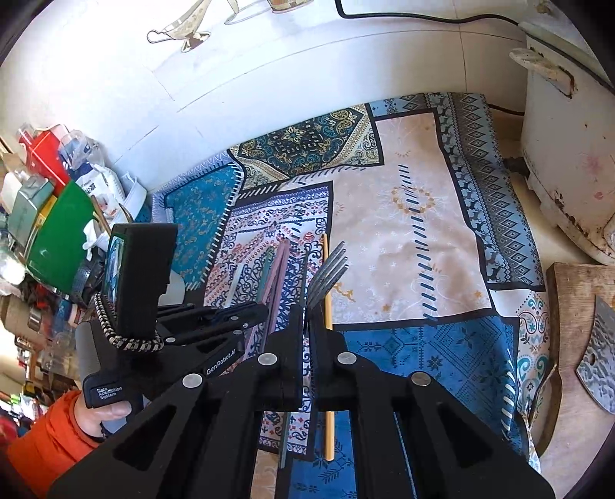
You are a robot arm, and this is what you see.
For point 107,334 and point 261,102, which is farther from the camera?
Point 261,102 sits farther back.
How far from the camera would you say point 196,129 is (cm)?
Depth: 35.5 centimetres.
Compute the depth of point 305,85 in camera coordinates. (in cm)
That's 27.2 centimetres.
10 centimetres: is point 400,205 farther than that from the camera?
yes
